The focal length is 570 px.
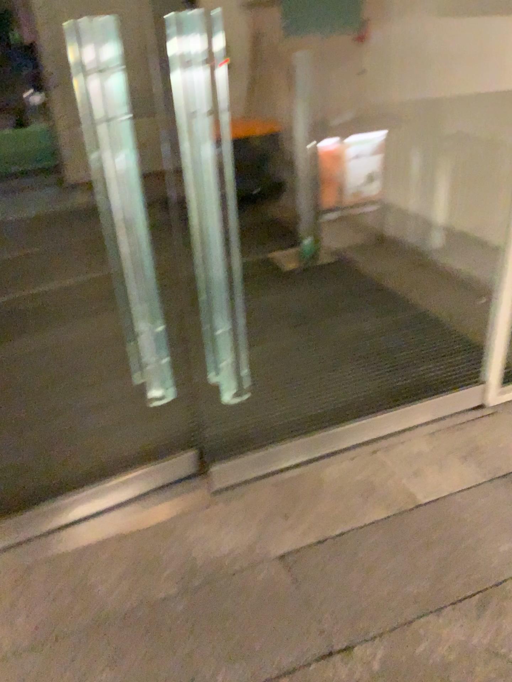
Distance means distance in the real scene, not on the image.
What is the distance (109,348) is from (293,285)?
1323 mm

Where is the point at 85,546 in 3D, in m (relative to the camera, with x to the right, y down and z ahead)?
(-0.57, 0.72, 1.93)

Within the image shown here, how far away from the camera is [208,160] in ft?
5.17

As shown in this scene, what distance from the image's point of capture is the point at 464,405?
8.06ft

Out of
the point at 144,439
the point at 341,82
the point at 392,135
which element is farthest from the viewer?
the point at 341,82

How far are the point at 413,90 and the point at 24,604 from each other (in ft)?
11.3

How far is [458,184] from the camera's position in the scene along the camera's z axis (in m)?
3.38

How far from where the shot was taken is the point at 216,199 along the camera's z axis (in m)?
1.64

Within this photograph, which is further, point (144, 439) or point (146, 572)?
point (144, 439)

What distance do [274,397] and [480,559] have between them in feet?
3.81

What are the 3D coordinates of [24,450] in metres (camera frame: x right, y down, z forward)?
(-0.98, 0.50, 2.43)

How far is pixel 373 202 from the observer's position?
437 centimetres

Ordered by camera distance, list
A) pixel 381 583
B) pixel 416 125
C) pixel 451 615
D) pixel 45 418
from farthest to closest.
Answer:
1. pixel 416 125
2. pixel 45 418
3. pixel 381 583
4. pixel 451 615

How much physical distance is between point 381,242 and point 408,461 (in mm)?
2549

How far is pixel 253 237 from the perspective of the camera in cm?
470

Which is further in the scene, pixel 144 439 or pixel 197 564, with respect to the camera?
pixel 144 439

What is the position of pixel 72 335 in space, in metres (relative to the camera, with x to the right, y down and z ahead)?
(-1.09, 0.01, 3.39)

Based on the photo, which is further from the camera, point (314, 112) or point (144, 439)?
point (314, 112)

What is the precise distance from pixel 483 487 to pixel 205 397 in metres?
1.24

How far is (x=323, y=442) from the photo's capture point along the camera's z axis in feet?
7.34

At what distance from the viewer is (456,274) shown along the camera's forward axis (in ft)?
11.9

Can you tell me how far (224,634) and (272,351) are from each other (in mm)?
1637

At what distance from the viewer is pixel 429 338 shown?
10.1 ft
